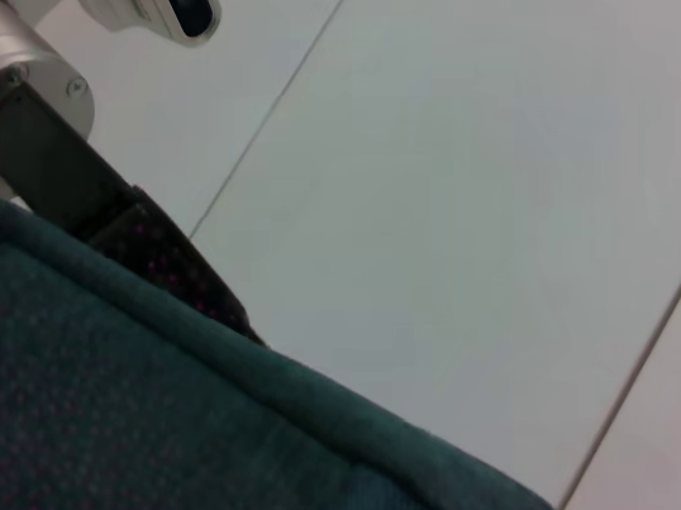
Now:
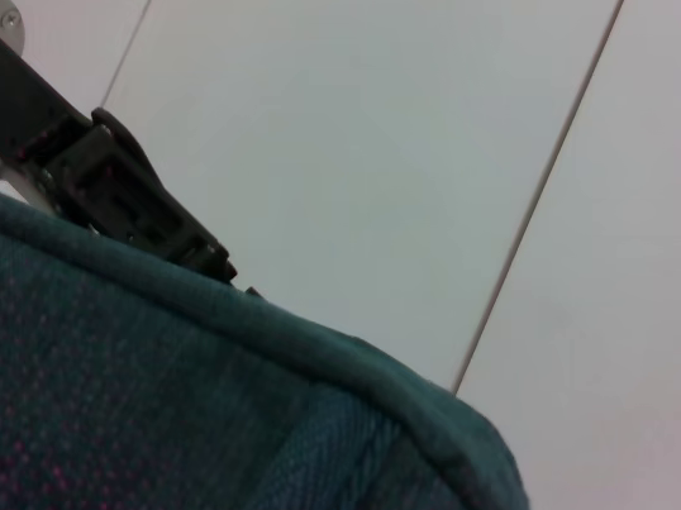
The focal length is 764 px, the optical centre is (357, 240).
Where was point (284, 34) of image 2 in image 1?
[408, 147]
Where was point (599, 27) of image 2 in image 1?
out of view
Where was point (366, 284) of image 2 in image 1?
[464, 408]
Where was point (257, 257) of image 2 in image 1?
[355, 363]
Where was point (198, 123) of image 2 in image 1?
[313, 222]
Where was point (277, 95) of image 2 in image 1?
[395, 205]
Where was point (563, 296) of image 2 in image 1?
[678, 456]
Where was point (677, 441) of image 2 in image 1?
out of view
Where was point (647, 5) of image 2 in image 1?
out of view
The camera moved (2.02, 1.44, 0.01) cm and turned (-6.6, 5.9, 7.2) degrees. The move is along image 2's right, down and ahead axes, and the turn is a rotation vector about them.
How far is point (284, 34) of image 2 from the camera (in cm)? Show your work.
In image 1: (408, 147)
Lens distortion: small
With the camera's turn undone = (408, 147) rotated by (6.6, -5.9, -7.2) degrees = (312, 55)
Shift in x = 312 − 284 = 28 px
Pixels from centre = 312 − 357 = -45 px
Depth = (focal length × move right − pixels from centre × move ahead) ÷ shift = (764 × 2.02 − (-45) × 0.01) ÷ 28 = (1543.28 − (-0.45)) ÷ 28 = 1543.73 ÷ 28 = 55.1 cm
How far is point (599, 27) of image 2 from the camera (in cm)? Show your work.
In image 1: out of view, so can't triangulate
Estimated depth ≈ 45.8 cm
